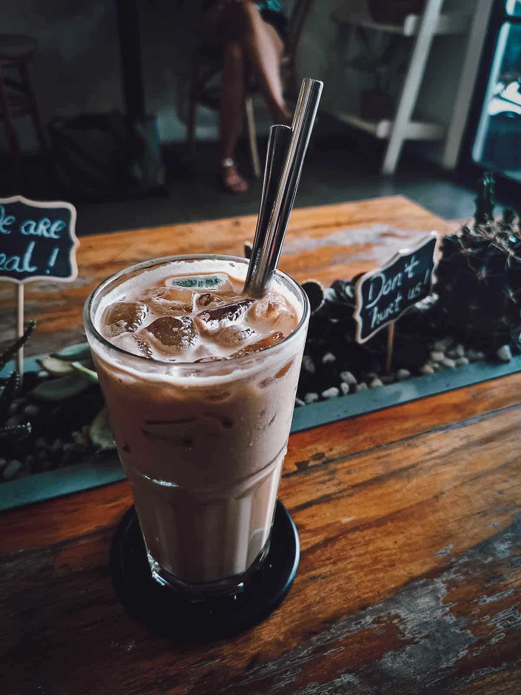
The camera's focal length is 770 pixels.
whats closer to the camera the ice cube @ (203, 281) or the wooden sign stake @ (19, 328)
the ice cube

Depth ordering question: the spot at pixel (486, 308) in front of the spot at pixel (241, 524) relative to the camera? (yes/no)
no

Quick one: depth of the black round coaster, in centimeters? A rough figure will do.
34 cm

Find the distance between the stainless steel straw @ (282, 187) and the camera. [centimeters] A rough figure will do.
30 cm

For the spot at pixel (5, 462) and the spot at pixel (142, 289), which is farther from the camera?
the spot at pixel (5, 462)

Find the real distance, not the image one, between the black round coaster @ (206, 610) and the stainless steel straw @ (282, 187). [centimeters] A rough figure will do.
18 cm

